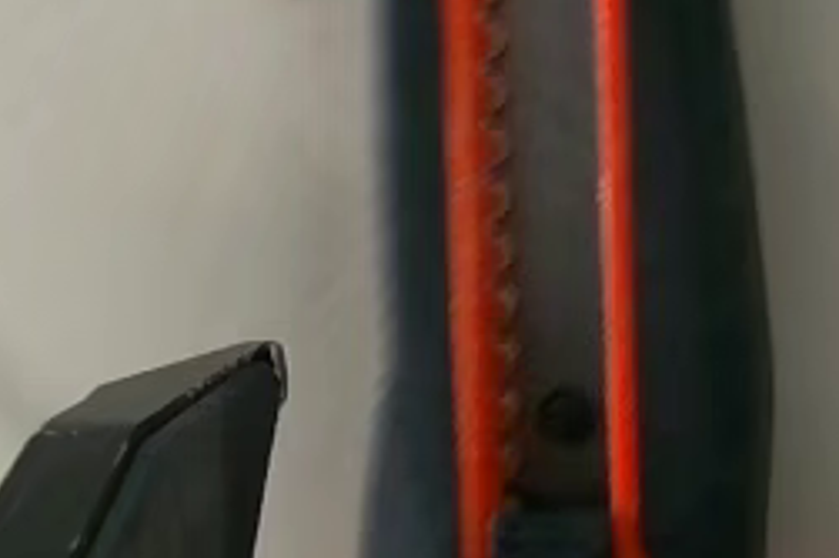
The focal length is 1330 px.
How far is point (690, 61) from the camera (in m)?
0.104
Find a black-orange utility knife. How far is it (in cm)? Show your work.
Position in the image: (556, 285)
Endpoints: (386, 268), (764, 274)
Size in the image = √((764 - 386)² + (274 - 268)²) = 378 px
Real size ≈ 3.0 cm
Depth = focal length × real size / size in the image = 1330 × 3.0 / 378 = 10.6 cm
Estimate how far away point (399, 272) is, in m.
0.105
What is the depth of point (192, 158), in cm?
11.6
